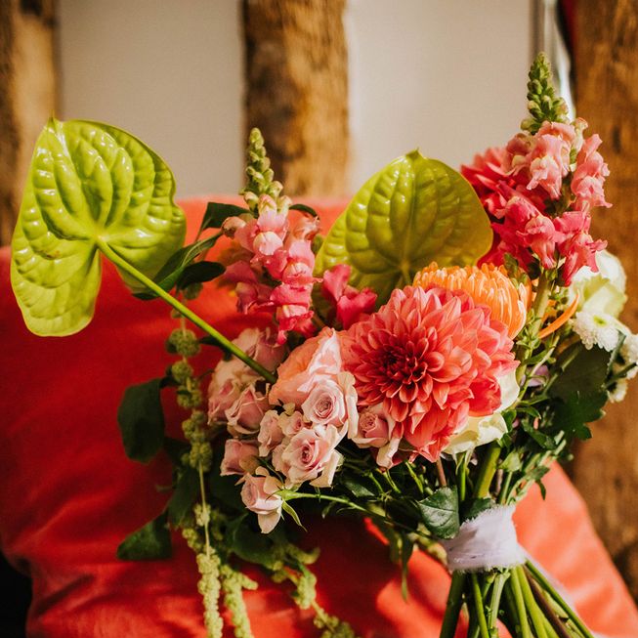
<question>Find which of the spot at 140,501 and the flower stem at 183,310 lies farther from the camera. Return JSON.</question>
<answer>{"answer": "spot at 140,501"}</answer>
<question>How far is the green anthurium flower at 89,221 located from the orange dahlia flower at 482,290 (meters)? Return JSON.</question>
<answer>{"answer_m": 0.256}</answer>
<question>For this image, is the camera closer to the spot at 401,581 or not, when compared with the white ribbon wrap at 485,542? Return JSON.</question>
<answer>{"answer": false}</answer>
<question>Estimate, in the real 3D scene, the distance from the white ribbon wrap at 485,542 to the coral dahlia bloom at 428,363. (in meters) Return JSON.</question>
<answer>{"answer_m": 0.152}</answer>
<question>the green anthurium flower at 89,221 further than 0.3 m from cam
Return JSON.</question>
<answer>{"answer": true}</answer>
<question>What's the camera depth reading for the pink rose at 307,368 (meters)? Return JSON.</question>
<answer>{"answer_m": 0.655}</answer>
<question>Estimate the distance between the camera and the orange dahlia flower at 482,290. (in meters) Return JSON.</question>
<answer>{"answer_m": 0.665}</answer>
